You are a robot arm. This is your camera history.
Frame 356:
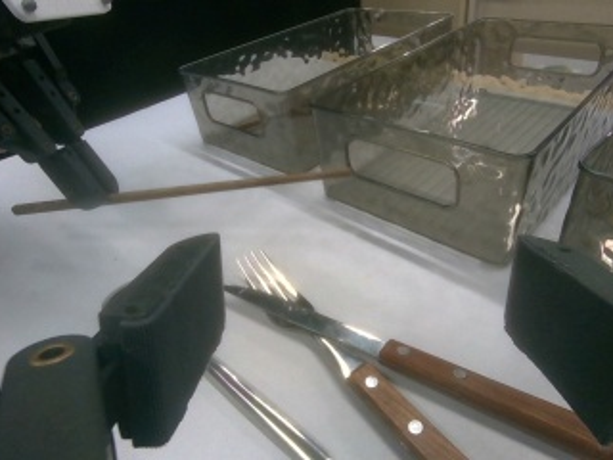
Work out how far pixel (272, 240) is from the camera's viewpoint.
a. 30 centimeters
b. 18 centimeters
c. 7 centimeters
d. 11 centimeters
a
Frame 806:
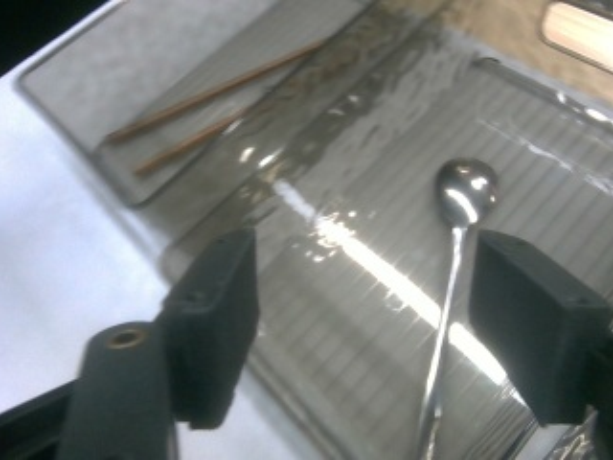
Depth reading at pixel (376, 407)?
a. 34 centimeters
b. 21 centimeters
b
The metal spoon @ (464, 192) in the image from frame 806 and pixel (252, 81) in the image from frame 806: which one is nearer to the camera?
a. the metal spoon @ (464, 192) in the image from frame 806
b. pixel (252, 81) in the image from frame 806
a
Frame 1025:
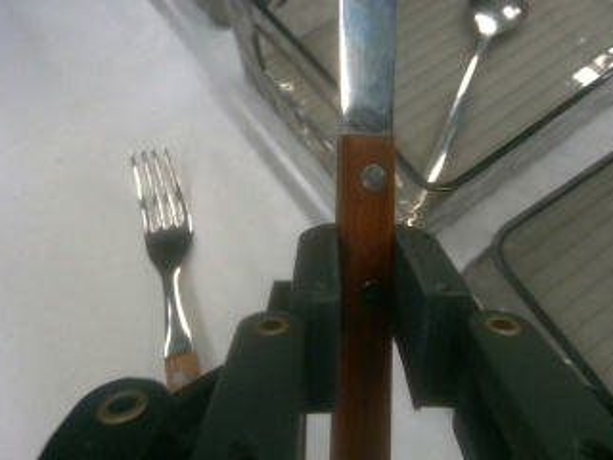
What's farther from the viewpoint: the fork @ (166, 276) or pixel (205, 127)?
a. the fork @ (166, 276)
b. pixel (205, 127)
b
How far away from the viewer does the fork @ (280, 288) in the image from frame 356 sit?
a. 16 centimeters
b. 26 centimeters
b
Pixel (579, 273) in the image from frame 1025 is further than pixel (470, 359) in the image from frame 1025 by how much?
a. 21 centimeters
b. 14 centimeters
b
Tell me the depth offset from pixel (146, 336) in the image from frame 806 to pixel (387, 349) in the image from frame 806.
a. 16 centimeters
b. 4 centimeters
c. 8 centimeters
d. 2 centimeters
a
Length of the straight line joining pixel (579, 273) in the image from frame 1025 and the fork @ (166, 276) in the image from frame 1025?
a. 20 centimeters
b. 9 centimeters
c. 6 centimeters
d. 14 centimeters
a
